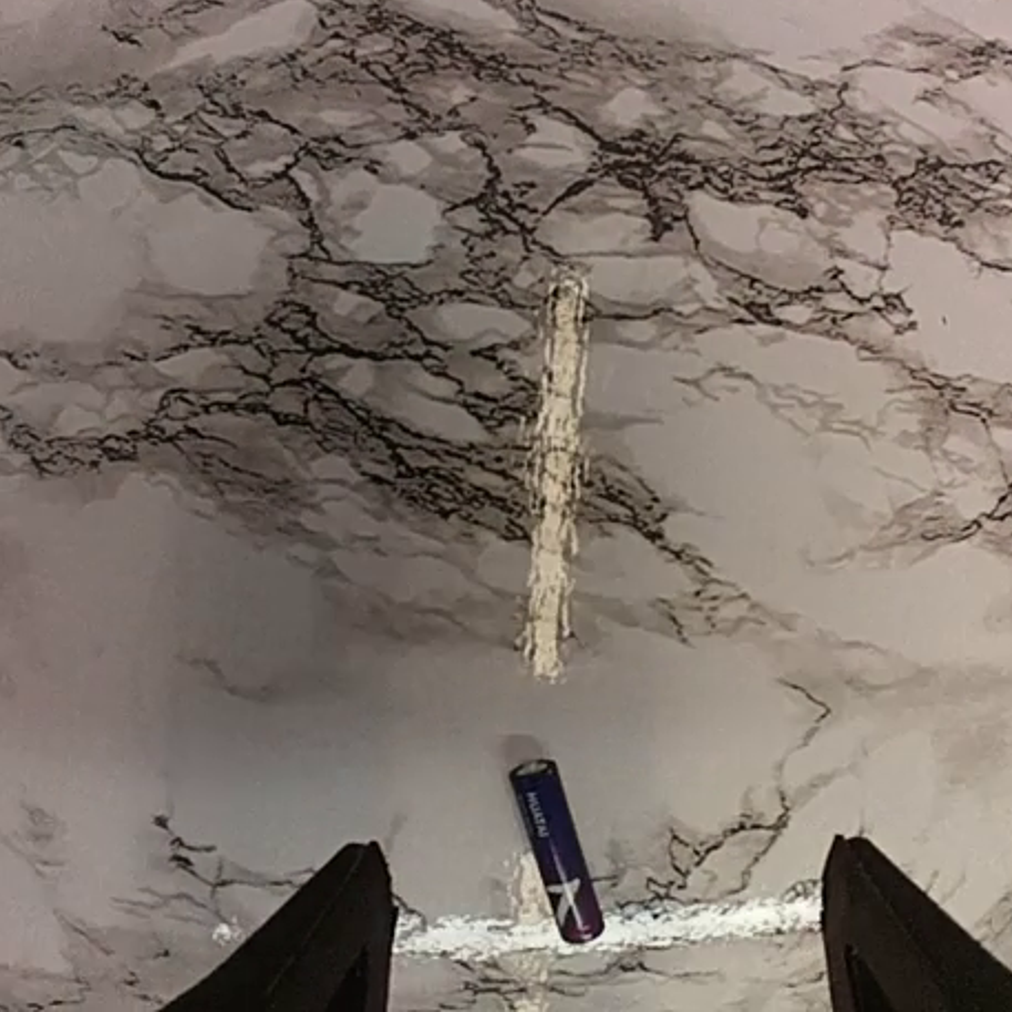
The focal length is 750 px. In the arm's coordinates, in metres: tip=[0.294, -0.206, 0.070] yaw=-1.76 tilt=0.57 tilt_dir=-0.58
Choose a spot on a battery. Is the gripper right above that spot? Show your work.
Battery: at (537, 785)
Spot straight below the gripper: (541, 777)
Offset right in the image ≈ -0.002 m
Offset up in the image ≈ -0.001 m
Image right, in the arm's axes = (cos(yaw), sin(yaw)) = (cos(-1.76), sin(-1.76)) = (-0.188, -0.982)
Image up, in the arm's axes = (-sin(yaw), cos(yaw)) = (0.982, -0.188)
Move = offset right × image right + offset up × image up = -0.002 × (-0.188, -0.982) + (-0.001) × (0.982, -0.188) = (-0.001, 0.002) m
New position = tip + move = (0.294, -0.206) + (-0.001, 0.002) = (0.293, -0.204) m
Distance to move = √((-0.001)² + 0.002²) = 0.002 m
Lined up (within 0.02 m)? 0.002 < 0.02, so yes
